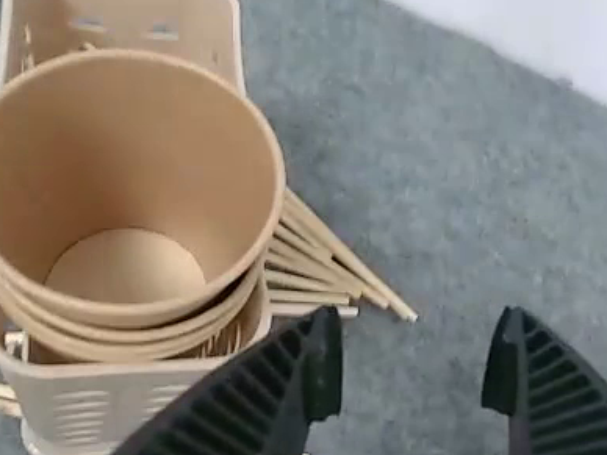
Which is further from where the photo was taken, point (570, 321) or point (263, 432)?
point (570, 321)

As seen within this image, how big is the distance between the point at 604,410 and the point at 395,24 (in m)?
0.450

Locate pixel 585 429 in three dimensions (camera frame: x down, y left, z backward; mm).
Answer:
(29, -40, -98)

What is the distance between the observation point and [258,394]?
110 millimetres

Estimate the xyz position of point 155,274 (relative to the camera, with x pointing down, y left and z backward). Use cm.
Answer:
(1.7, 5.5, -27.3)

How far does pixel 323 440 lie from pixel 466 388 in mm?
90

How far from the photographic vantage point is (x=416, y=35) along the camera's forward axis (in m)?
0.516

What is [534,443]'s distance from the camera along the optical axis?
3.84 inches

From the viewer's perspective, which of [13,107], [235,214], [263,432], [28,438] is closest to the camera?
[263,432]

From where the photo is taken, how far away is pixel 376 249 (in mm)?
424

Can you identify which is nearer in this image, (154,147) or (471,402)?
(154,147)

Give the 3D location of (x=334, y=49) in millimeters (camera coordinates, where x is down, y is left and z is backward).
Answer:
(-123, -21, -487)

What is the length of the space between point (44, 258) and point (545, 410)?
0.198 meters

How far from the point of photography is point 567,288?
0.447 metres

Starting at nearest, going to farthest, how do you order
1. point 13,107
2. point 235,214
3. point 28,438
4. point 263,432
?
point 263,432 < point 13,107 < point 235,214 < point 28,438

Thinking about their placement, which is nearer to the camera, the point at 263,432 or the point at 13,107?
the point at 263,432

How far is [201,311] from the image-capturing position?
20.6cm

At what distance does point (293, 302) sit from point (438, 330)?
8.8cm

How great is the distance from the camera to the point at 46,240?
251 millimetres

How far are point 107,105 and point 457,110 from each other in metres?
0.325

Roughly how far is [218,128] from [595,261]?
333mm

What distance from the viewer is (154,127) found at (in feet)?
0.753

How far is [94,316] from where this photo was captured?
189 millimetres
